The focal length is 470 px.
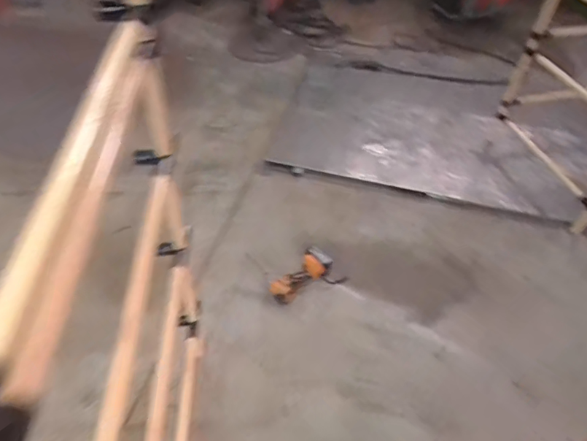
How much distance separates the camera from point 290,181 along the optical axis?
218.0 cm

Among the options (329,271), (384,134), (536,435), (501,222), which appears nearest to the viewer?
(536,435)

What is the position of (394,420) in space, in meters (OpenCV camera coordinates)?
(0.310, 0.613, 1.427)

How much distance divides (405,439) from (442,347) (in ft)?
1.164

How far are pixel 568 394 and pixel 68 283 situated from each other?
1706 millimetres

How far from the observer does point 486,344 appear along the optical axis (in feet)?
5.481

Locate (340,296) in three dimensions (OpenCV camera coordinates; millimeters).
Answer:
(172, 279, 1721)

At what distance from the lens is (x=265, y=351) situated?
1.514 m

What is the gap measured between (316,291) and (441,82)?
1.587m

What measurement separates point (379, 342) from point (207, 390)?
58.4 cm

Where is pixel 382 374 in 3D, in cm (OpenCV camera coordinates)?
(29.0, 50.0, 151.7)

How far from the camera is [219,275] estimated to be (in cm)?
170.8

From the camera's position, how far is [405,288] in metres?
1.821

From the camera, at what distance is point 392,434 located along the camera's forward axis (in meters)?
1.404

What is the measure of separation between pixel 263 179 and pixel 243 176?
126 millimetres

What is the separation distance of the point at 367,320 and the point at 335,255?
279 millimetres

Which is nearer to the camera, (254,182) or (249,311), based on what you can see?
(249,311)

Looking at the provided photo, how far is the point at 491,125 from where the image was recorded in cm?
256.8

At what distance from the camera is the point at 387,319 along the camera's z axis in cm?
164.7

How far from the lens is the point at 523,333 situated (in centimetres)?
172.0

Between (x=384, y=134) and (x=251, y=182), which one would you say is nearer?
(x=251, y=182)

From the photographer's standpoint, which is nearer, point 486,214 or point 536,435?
point 536,435

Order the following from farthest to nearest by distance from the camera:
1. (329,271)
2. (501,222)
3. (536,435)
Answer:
1. (501,222)
2. (329,271)
3. (536,435)
